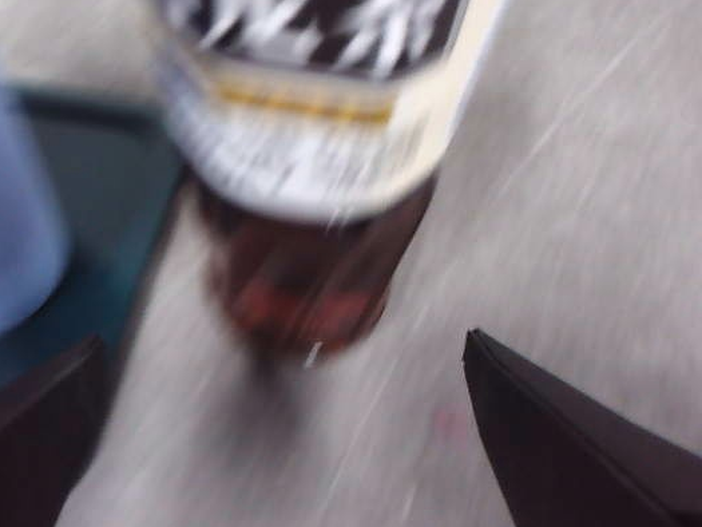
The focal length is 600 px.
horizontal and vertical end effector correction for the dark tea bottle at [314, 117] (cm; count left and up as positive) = (-0.4, 5.2)
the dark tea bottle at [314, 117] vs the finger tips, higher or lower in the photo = higher
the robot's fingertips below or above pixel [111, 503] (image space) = above
